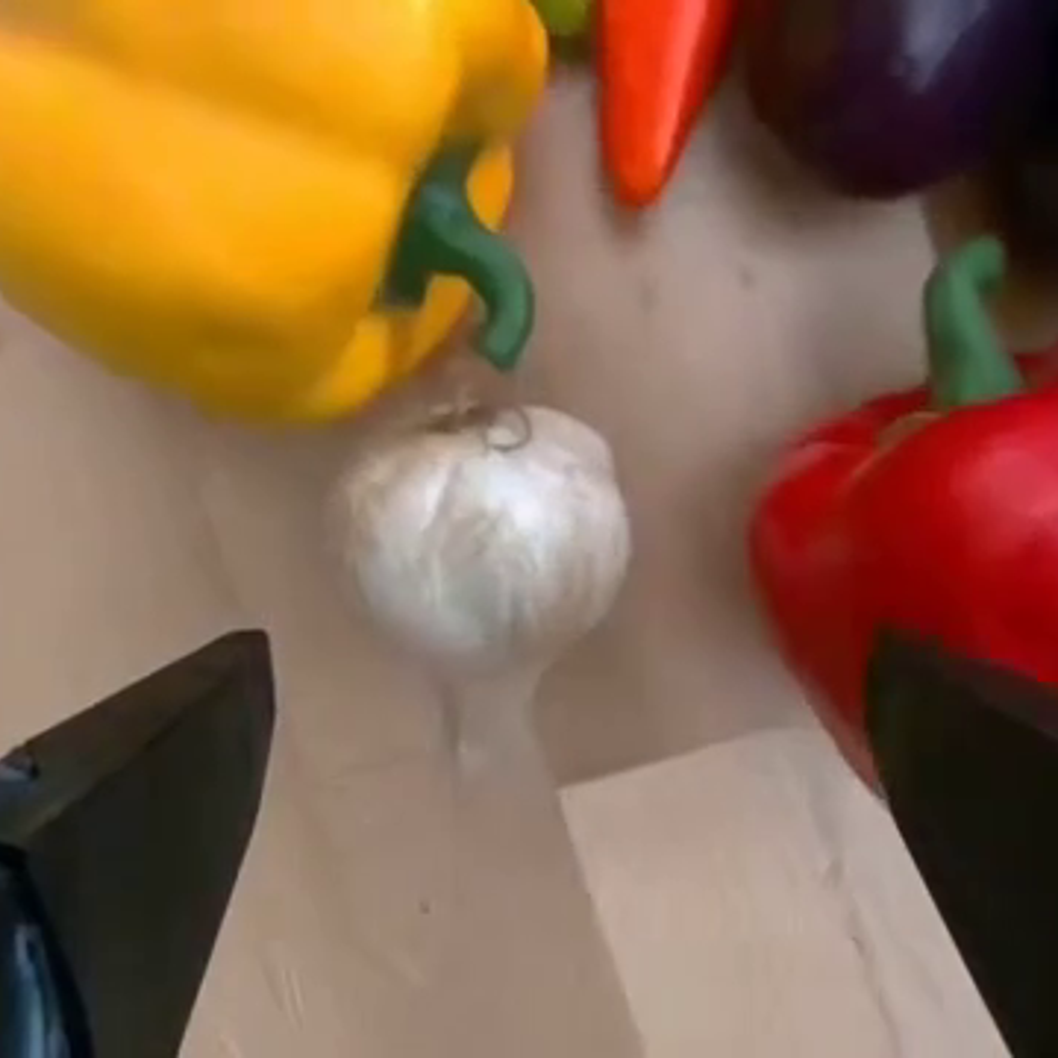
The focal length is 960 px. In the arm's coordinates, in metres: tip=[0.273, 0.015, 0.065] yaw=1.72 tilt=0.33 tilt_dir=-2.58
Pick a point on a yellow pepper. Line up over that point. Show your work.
Yellow pepper: pixel (210, 171)
Going straight down, the gripper lands at: (581, 637)
Error right in the image ≈ -0.045 m
Error up in the image ≈ 0.062 m
Image right, in the arm's axes = (cos(yaw), sin(yaw)) = (cos(1.72), sin(1.72)) = (-0.149, 0.989)
Image up, in the arm's axes = (-sin(yaw), cos(yaw)) = (-0.989, -0.149)
Move = error right × image right + error up × image up = -0.045 × (-0.149, 0.989) + 0.062 × (-0.989, -0.149) = (-0.055, -0.054) m
Goal = tip + move = (0.273, 0.015) + (-0.055, -0.054) = (0.218, -0.039) m
Distance to move = √((-0.055)² + (-0.054)²) = 0.077 m
Lined up before moving (within 0.02 m)? 0.077 ≥ 0.02, so no
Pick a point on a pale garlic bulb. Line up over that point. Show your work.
Pale garlic bulb: pixel (477, 504)
Going straight down, the gripper lands at: (581, 637)
Error right in the image ≈ -0.016 m
Error up in the image ≈ 0.021 m
Image right, in the arm's axes = (cos(yaw), sin(yaw)) = (cos(1.72), sin(1.72)) = (-0.149, 0.989)
Image up, in the arm's axes = (-sin(yaw), cos(yaw)) = (-0.989, -0.149)
Move = error right × image right + error up × image up = -0.016 × (-0.149, 0.989) + 0.021 × (-0.989, -0.149) = (-0.018, -0.019) m
Goal = tip + move = (0.273, 0.015) + (-0.018, -0.019) = (0.255, -0.004) m
Distance to move = √((-0.018)² + (-0.019)²) = 0.026 m
Lined up before moving (within 0.02 m)? 0.026 ≥ 0.02, so no
